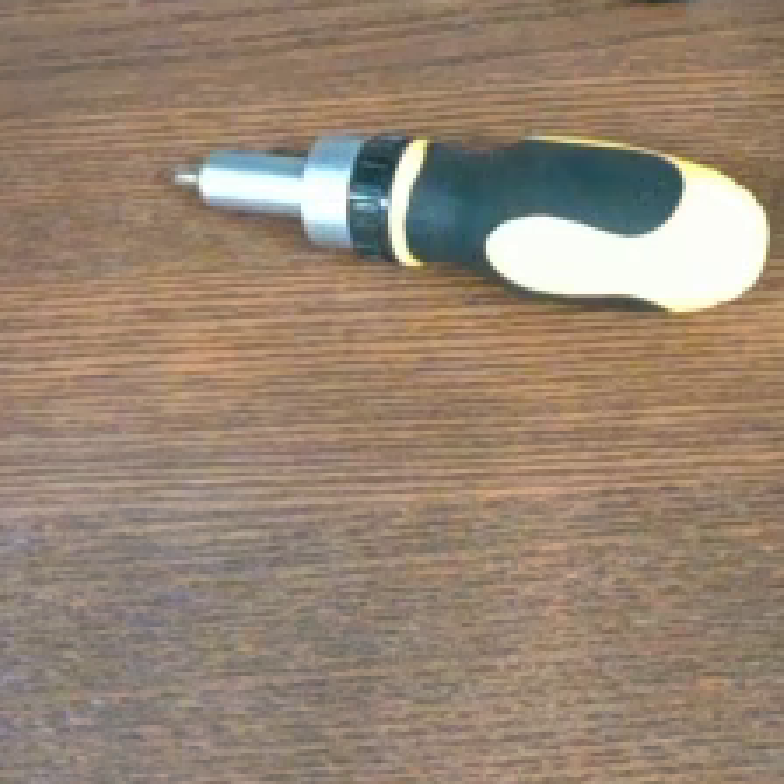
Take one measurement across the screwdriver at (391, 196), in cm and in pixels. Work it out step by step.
Real size ≈ 11.8 cm
Opposite edges: (180, 171), (767, 242)
Size in the image = √((767 - 180)² + (242 - 171)²) = 591 px
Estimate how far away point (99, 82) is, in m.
0.26
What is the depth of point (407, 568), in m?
0.20
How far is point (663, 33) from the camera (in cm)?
25.5
